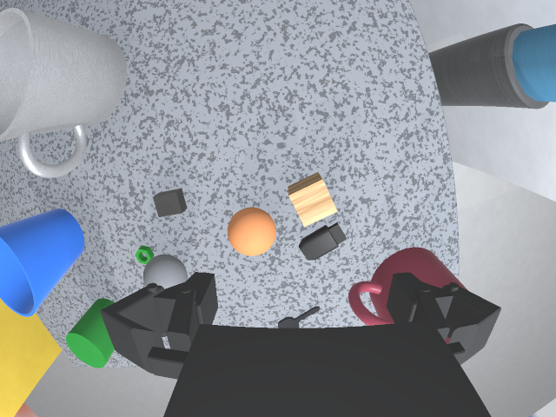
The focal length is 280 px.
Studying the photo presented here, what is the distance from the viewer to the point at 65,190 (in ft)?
0.787

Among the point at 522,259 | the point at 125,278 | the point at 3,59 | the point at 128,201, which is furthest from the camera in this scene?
the point at 522,259

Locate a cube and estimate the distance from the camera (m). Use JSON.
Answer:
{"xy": [311, 199], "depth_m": 0.210}

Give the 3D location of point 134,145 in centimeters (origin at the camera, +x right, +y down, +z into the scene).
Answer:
(-12.9, -5.7, 22.5)

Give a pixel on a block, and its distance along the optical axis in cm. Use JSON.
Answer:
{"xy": [169, 202], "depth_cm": 22.8}

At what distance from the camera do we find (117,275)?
0.270 m

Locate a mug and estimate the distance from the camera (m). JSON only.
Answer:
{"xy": [56, 82], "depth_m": 0.124}

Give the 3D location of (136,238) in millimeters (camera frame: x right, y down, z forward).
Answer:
(-141, 30, 255)

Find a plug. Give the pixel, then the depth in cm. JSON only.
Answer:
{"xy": [321, 241], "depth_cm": 23.9}

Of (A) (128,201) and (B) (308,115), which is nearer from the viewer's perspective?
(B) (308,115)

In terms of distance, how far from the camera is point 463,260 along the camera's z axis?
3.911 ft

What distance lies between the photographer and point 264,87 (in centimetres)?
21.0

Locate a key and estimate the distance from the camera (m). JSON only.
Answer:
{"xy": [297, 320], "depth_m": 0.278}

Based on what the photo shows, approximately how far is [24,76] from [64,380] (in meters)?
2.830

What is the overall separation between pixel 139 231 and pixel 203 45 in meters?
0.182

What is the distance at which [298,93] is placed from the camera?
211 mm

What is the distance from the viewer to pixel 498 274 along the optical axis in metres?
1.224

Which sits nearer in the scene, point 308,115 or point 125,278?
point 308,115

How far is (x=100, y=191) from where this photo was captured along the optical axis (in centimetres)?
24.0

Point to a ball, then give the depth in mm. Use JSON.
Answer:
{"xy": [251, 231], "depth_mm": 208}

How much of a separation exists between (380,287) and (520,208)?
58.04 inches

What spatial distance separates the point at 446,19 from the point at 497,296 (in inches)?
61.87

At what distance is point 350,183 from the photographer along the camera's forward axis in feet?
0.768
